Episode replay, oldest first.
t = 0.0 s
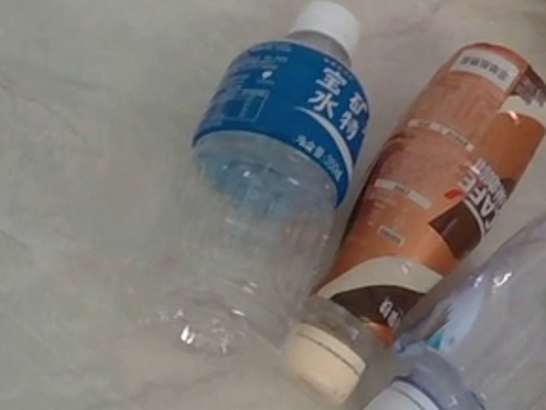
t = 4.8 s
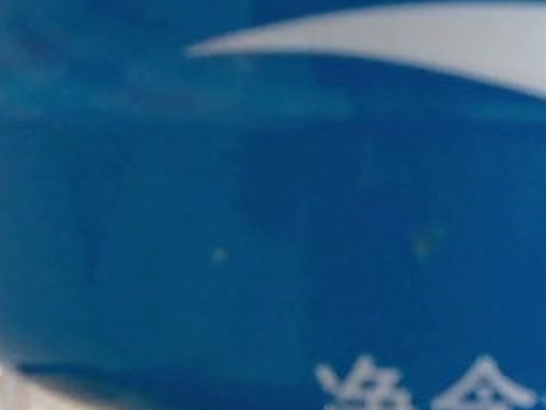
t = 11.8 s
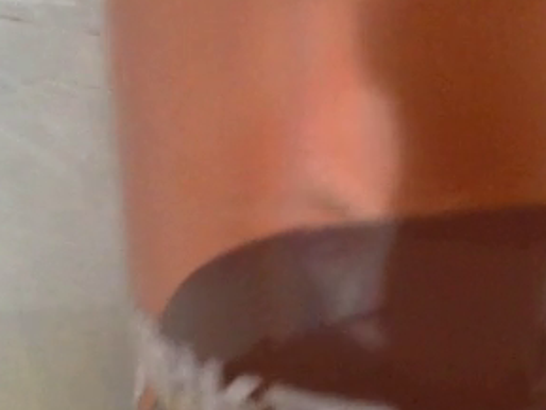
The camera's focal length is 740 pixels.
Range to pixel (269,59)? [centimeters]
The camera is 8.4 centimetres from pixel (269,59).
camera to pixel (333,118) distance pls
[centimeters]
Roughly 8.1 centimetres from the viewpoint.
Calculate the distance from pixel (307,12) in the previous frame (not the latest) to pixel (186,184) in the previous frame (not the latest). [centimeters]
1.8 centimetres or so.
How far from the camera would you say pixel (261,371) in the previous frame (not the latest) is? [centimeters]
Roughly 6.4 centimetres.
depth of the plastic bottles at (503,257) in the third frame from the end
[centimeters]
Looks like 29.3 centimetres.
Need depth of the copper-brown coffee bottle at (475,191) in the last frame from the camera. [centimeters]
About 8.1 centimetres.
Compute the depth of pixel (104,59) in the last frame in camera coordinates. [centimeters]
It's 9.3 centimetres away.
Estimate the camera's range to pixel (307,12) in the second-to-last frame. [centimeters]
6.5 centimetres from the camera.
